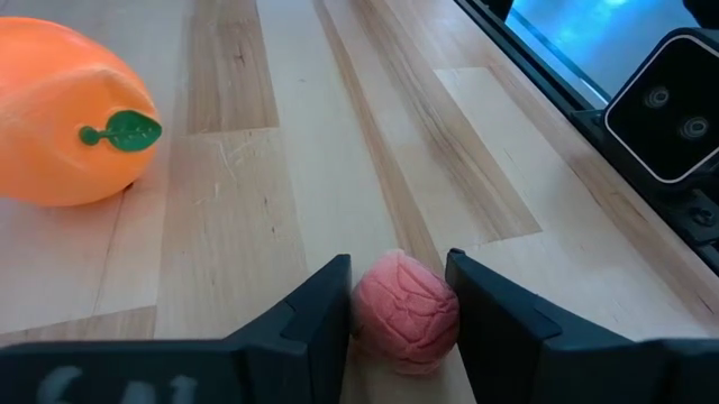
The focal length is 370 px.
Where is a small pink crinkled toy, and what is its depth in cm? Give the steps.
Location: (406, 304)
Endpoints: (359, 283), (450, 348)
Span in pixels = sqrt((450 - 359)**2 + (348 - 283)**2) = 112 px
Real span ~ 2.7 cm
Depth = focal length * real span / span in pixels = 370 * 2.7 / 112 = 8.9 cm
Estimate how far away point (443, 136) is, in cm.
17.0
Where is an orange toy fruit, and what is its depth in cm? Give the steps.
Location: (81, 129)
Endpoints: (80, 35), (80, 203)
Span in pixels = 203 - 35 = 168 px
Real span ~ 5.0 cm
Depth = focal length * real span / span in pixels = 370 * 5.0 / 168 = 11.0 cm
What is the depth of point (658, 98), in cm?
14.2
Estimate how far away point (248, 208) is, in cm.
13.2
